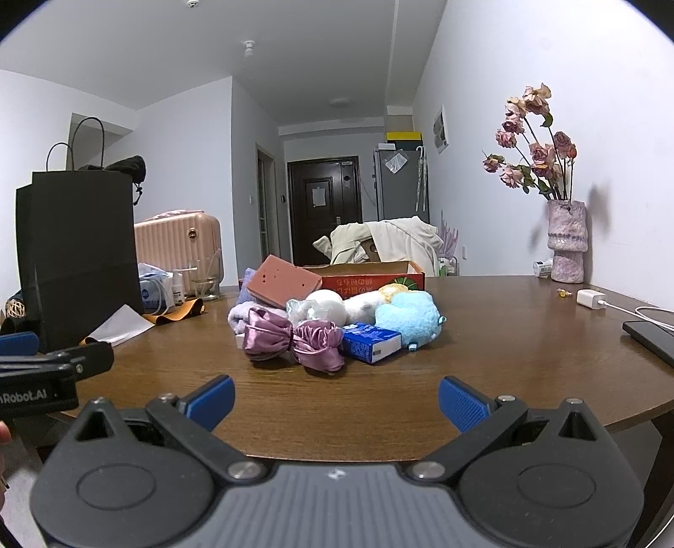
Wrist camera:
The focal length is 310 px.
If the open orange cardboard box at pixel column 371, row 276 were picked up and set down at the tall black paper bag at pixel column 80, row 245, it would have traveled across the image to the left.
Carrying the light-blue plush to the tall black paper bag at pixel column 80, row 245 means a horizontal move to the left in the frame.
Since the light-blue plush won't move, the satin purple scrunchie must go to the right in the image to meet it.
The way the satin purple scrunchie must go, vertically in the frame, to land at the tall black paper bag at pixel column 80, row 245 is up.
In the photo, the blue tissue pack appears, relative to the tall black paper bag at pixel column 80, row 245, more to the right.
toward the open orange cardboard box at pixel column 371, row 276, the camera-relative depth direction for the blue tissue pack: farther
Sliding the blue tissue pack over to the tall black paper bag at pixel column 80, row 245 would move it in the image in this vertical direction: up.
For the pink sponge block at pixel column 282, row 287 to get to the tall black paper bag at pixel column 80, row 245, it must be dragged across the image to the left.
